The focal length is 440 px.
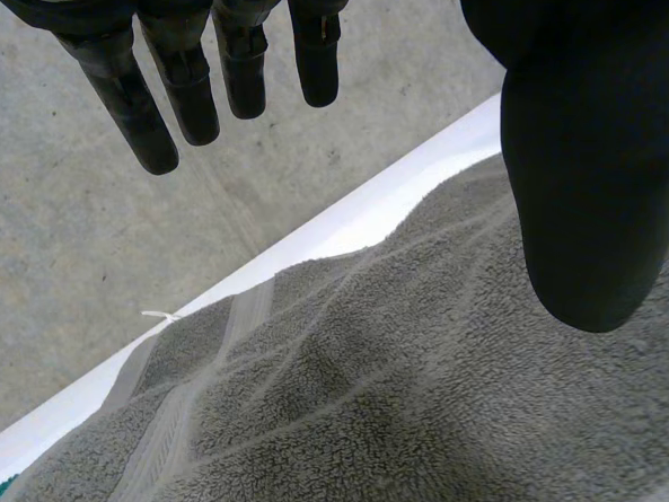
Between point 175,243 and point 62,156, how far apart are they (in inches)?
7.42

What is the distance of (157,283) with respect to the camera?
26.05 inches

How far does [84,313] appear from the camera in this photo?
615 mm

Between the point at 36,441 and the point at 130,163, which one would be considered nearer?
the point at 36,441

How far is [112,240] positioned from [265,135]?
29.0 centimetres

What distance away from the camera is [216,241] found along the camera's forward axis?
703 millimetres

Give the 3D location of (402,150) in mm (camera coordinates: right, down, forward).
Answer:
(131, -195, 867)

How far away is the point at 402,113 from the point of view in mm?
863

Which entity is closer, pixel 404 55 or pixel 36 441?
pixel 36 441

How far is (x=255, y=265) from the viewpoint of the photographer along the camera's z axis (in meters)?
0.692

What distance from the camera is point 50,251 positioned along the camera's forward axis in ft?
1.943

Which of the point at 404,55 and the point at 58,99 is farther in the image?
the point at 404,55

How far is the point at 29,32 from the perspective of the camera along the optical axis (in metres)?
0.570

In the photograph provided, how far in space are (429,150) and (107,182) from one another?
1.730 ft

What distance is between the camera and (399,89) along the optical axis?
2.818ft

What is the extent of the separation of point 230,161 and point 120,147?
16.2 centimetres

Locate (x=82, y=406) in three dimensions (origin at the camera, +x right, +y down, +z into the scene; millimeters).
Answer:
(-290, 180, 498)
